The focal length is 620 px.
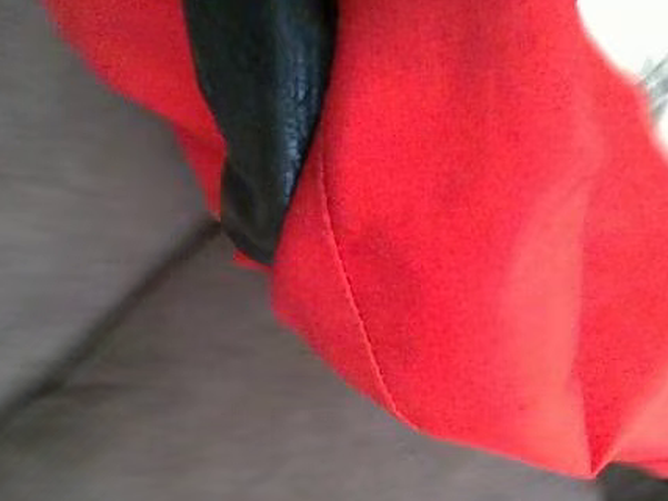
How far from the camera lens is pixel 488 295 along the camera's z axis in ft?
0.212

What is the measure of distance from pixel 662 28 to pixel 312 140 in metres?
1.096

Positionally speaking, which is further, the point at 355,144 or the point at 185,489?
the point at 185,489

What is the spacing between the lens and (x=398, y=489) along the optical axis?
22.5cm

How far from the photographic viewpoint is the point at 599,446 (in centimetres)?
9.2

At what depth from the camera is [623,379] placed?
3.74 inches

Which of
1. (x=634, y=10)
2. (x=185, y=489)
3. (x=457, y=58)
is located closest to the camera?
(x=457, y=58)

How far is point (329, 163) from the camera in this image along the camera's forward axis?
0.211 ft

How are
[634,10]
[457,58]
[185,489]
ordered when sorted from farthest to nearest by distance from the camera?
[634,10] > [185,489] > [457,58]

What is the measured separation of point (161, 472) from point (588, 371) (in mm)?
161

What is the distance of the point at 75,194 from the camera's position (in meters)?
0.232

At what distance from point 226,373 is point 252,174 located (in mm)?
163

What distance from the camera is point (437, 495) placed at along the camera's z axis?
23.1 centimetres

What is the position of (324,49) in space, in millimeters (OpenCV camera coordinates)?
(-1, -19, 61)

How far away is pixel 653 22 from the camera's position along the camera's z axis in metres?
0.962

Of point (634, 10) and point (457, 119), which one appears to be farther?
point (634, 10)

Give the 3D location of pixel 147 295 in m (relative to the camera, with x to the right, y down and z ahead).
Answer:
(-0.074, 0.018, 0.247)

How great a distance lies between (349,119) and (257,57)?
11 millimetres

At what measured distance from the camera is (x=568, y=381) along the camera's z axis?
75 mm

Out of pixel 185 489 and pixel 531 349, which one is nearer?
pixel 531 349

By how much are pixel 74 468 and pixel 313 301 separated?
6.98 inches

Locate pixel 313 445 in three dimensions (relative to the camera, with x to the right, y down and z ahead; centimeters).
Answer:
(-0.7, 6.9, 21.8)
